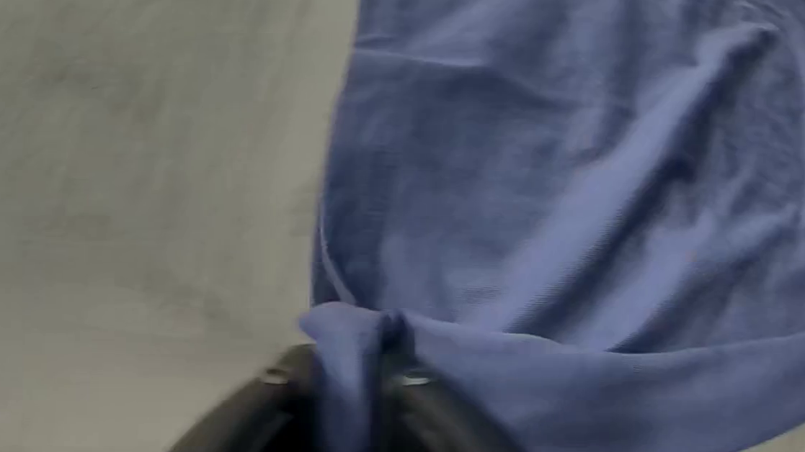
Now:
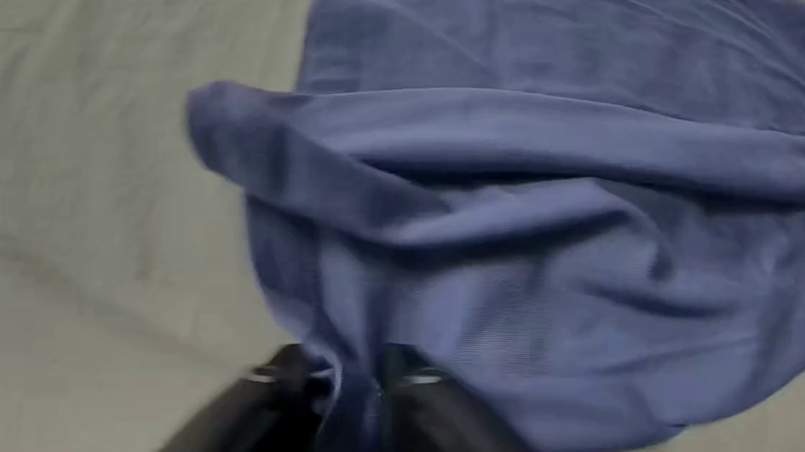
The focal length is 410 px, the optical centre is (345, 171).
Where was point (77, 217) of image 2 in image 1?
out of view
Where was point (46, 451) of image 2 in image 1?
[161, 100]
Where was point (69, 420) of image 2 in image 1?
[190, 72]
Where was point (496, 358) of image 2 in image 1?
[518, 34]
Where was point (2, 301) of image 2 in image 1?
[130, 13]
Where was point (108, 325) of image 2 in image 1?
[234, 9]
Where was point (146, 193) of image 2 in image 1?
out of view
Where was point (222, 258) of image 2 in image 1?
out of view
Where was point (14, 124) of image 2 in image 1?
out of view
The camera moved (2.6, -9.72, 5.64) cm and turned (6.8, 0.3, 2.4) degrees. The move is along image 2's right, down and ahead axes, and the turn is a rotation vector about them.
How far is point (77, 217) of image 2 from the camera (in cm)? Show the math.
Match in image 1: out of view, so can't triangulate
Estimated depth ≈ 13.2 cm
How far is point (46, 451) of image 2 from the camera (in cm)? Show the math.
Match in image 1: (161, 100)
Lens distortion: too large to triangulate
Estimated depth ≈ 8.8 cm
